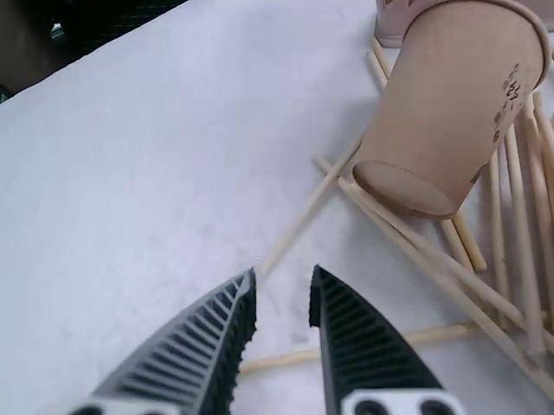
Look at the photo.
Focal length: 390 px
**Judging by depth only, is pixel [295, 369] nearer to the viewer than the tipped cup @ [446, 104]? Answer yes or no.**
No.

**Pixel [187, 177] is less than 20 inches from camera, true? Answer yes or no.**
Yes.

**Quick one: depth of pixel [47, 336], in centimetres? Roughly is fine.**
Approximately 22 centimetres.

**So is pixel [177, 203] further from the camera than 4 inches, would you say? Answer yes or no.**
Yes.

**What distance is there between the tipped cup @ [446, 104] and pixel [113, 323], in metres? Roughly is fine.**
Approximately 0.19 metres.

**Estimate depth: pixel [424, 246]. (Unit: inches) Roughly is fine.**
Approximately 7 inches.

